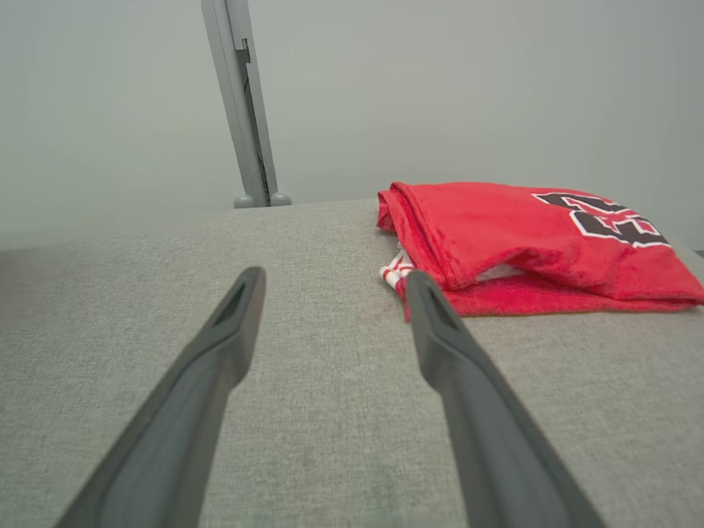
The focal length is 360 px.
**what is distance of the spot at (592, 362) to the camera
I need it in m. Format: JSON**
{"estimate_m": 0.205}

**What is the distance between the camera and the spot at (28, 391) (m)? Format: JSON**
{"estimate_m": 0.193}

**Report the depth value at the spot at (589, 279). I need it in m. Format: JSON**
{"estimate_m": 0.232}

